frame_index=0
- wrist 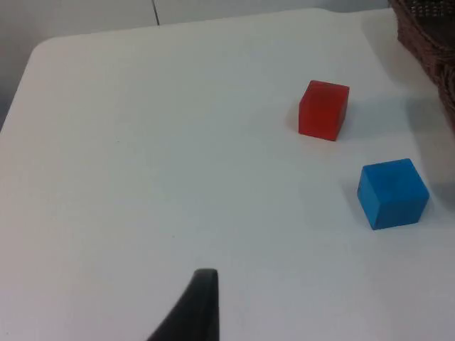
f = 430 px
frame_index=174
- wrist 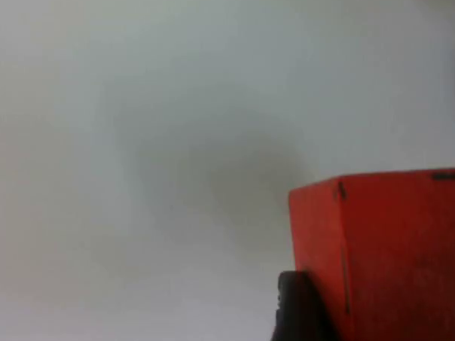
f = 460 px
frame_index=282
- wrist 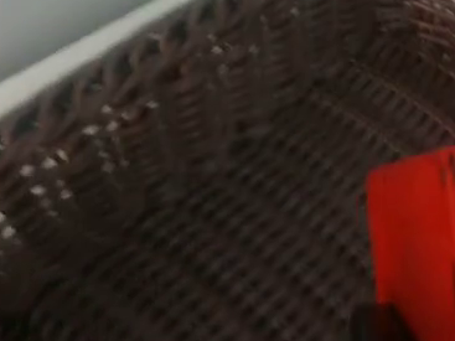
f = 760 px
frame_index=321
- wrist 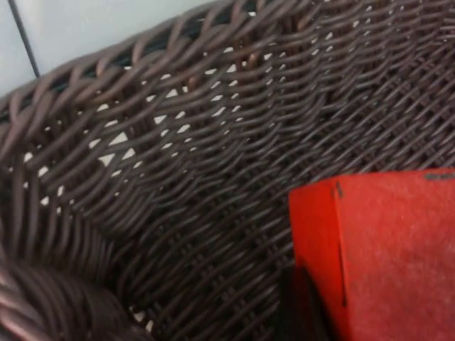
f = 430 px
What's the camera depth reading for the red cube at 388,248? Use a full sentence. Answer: From where the picture was taken, the red cube at 388,248 is about 0.085 meters away.
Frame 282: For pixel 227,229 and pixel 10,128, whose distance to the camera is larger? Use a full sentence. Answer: Between pixel 227,229 and pixel 10,128, the greater distance from the camera belongs to pixel 227,229.
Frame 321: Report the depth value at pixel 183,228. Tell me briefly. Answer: The picture puts pixel 183,228 at a depth of 0.165 meters.
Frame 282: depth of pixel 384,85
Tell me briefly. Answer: The picture puts pixel 384,85 at a depth of 0.321 meters.
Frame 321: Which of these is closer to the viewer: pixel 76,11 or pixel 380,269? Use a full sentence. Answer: For pixel 76,11 versus pixel 380,269, closer to the camera is pixel 380,269.
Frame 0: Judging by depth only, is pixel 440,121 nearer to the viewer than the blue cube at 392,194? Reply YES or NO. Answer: NO
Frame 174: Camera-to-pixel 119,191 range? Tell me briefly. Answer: Pixel 119,191 has a depth from the camera of 0.179 meters.
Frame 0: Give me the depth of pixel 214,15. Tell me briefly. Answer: From the lens, pixel 214,15 is about 0.750 meters away.
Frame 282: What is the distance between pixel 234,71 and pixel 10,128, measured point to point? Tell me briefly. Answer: Straight-line distance, pixel 234,71 to pixel 10,128: 0.085 meters.
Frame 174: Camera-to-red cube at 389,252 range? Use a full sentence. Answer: The camera sees the red cube at 389,252 at a depth of 0.084 meters.
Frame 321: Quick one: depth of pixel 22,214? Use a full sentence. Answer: The distance between the camera and pixel 22,214 comes out to 0.111 meters.
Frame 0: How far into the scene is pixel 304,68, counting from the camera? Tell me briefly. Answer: Pixel 304,68 is at a depth of 0.648 meters.
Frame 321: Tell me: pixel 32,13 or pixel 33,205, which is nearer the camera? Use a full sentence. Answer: Between pixel 32,13 and pixel 33,205, the lens is nearest to pixel 33,205.
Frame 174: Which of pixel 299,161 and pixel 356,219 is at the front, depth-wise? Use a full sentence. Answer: Looking at pixel 299,161 and pixel 356,219, the camera sits closer to pixel 356,219.
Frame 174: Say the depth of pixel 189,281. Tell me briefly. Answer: The distance from the camera to pixel 189,281 is 0.181 meters.
